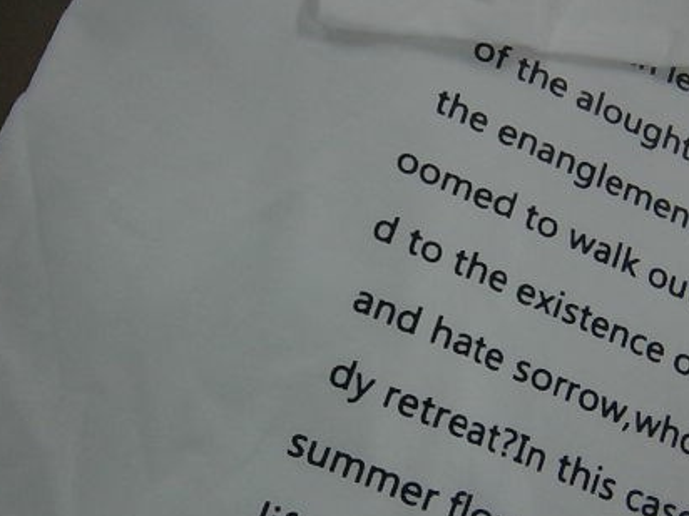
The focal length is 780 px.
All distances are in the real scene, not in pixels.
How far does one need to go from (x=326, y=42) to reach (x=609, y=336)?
0.414ft

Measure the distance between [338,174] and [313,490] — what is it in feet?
0.30

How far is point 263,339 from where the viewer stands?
220mm

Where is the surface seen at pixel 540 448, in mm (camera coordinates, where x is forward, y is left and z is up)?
(233, -59, -57)

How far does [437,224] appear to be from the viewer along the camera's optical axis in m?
0.24

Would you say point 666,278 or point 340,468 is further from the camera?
point 666,278

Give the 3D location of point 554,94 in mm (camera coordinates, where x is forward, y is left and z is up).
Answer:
(253, -68, 53)

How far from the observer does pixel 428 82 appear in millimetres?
244

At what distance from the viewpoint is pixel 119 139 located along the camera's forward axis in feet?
0.72

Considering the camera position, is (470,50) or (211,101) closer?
(211,101)

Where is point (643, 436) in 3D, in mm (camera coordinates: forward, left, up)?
(242, -92, -55)

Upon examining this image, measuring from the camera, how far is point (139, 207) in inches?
8.58

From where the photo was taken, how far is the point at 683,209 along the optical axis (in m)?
0.26

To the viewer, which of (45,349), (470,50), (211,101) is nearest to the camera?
(45,349)

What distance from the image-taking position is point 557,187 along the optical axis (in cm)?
24.8

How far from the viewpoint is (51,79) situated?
218 millimetres

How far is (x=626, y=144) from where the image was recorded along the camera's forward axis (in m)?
0.26

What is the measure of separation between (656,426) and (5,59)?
0.22 m

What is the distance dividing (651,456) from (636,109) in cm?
11.2

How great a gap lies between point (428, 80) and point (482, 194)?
3.9 centimetres

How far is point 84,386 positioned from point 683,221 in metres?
0.19

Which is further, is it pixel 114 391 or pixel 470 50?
pixel 470 50

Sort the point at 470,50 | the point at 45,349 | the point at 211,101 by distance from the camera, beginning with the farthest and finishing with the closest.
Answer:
the point at 470,50 → the point at 211,101 → the point at 45,349
